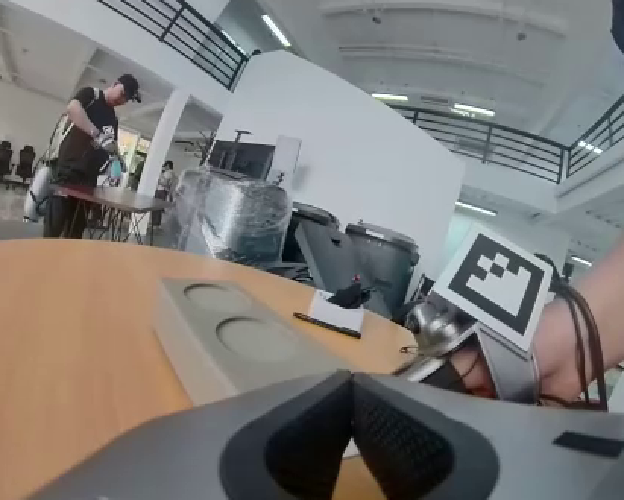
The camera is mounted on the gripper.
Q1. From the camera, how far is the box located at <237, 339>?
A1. 0.21 m.

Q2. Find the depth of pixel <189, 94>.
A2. 3.37 m.

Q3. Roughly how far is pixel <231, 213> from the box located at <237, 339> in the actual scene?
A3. 1.12 m.

